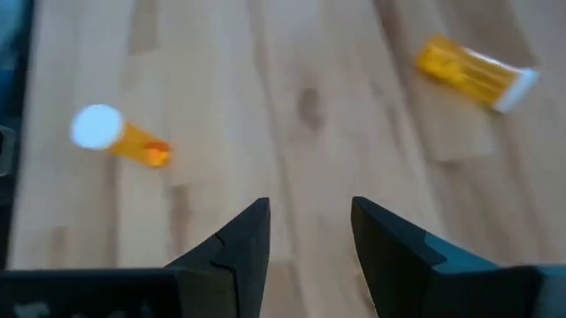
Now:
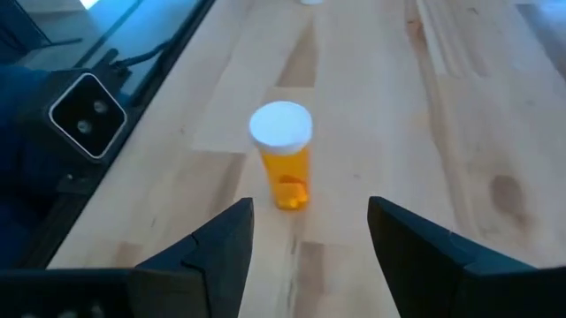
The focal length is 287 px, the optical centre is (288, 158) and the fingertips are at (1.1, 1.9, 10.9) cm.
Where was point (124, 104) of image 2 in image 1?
[2, 120]
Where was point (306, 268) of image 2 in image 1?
[178, 203]
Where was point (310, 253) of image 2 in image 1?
[178, 193]
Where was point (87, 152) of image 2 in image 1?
out of view
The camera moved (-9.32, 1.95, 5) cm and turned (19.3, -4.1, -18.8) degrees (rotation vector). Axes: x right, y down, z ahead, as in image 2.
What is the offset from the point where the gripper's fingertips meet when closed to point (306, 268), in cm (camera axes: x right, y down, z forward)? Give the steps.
Match in image 1: (178, 203)
Lens distortion: small
Corrected for the turn = (178, 203) rotated by (-19.3, 4.1, 18.8) degrees = (166, 268)
Parallax in x = 166 - 306 = -140 px
Pixels from centre = 166 - 288 = -122 px
Depth = (focal length · move right - pixels from centre · move ahead) / parallax = (287 · (-9.32) - (-122) · 5) / (-140) = (-2674.84 - (-610)) / (-140) = -2064.84 / (-140) = 14.7 cm
Right of the camera = (x - centre x) · depth / focal length = (306 - 288) · 14.7 / 287 = 0.9 cm
Down from the camera = (y - centre y) · depth / focal length = (268 - 158) · 14.7 / 287 = 5.6 cm
From the fingertips = (right, down, depth) - fingertips = (0.9, 5.6, 14.7) - (1.1, 1.9, 10.9) = (-0.2, 3.7, 3.8) cm
Between the fingers? no
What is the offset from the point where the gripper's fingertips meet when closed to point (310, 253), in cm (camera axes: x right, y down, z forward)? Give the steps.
Match in image 1: (178, 193)
Lens distortion: small
Corrected for the turn = (178, 193) rotated by (-19.3, 4.1, 18.8) degrees = (171, 257)
Parallax in x = 171 - 310 = -139 px
Pixels from centre = 171 - 288 = -117 px
Depth = (focal length · move right - pixels from centre · move ahead) / parallax = (287 · (-9.32) - (-117) · 5) / (-139) = (-2674.84 - (-585)) / (-139) = -2089.84 / (-139) = 15.0 cm
Right of the camera = (x - centre x) · depth / focal length = (310 - 288) · 15.0 / 287 = 1.1 cm
Down from the camera = (y - centre y) · depth / focal length = (253 - 158) · 15.0 / 287 = 5.0 cm
From the fingertips = (right, down, depth) - fingertips = (1.1, 5.0, 15.0) - (1.1, 1.9, 10.9) = (0.0, 3.1, 4.1) cm
Between the fingers? no
